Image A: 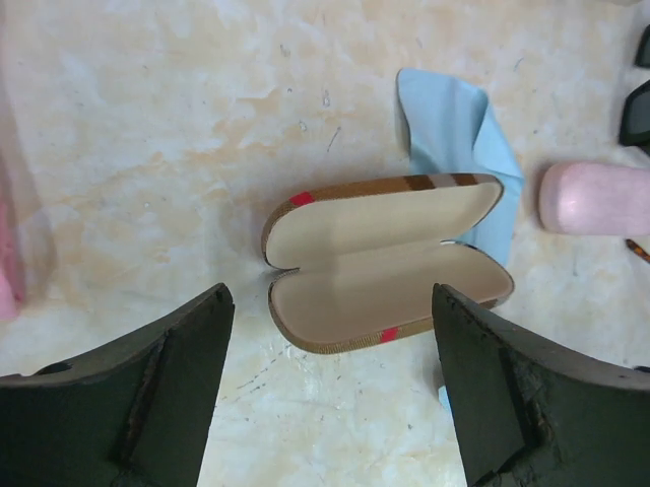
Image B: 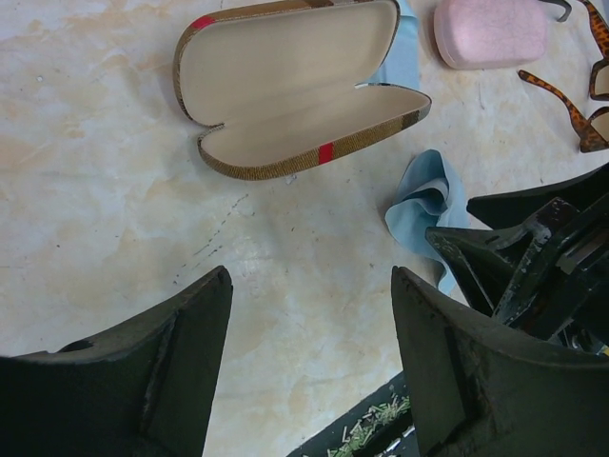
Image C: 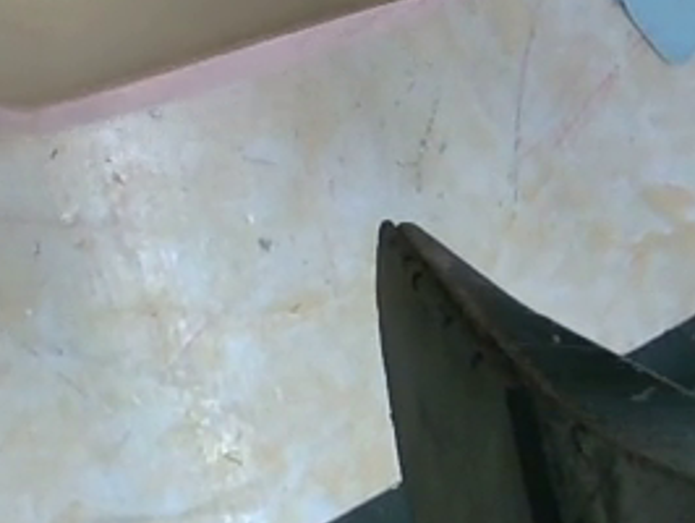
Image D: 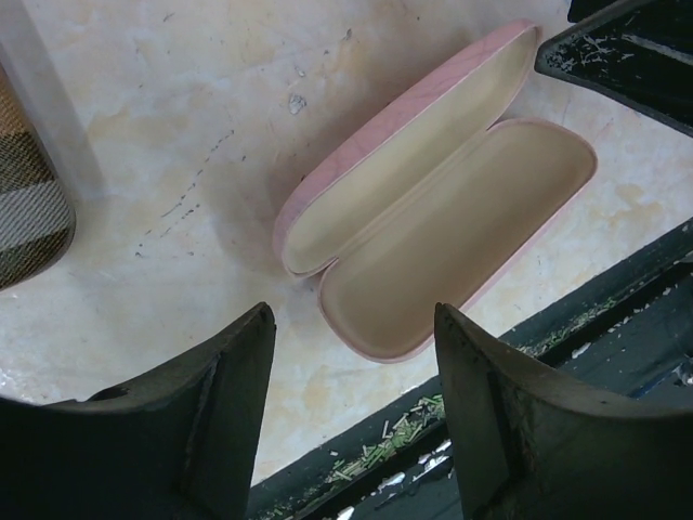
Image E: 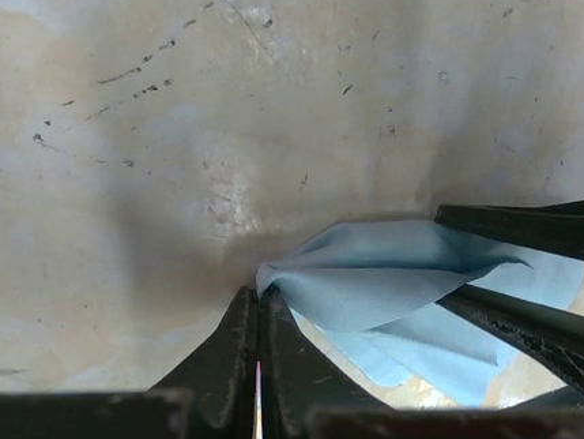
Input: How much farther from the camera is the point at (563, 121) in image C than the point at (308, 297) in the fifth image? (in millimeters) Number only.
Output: 231
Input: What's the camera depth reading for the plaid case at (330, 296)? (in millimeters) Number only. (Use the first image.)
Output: 232
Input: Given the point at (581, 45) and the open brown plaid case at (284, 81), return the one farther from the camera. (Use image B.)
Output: point at (581, 45)
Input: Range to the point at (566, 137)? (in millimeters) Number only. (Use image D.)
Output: 218
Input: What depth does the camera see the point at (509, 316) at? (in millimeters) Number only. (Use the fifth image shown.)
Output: 145
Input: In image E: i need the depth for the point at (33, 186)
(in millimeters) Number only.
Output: 118
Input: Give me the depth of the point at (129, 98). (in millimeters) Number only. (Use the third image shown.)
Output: 244
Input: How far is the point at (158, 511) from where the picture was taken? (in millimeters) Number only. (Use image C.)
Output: 293
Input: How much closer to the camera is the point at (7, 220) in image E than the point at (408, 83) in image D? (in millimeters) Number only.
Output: 101
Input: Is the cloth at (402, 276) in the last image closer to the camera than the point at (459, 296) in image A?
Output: No
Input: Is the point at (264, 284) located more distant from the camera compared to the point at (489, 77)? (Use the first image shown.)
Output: No
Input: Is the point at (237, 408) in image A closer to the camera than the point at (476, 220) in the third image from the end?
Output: Yes
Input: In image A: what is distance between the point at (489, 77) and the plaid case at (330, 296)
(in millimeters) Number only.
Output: 223
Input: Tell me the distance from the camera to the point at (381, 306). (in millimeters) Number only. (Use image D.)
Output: 199
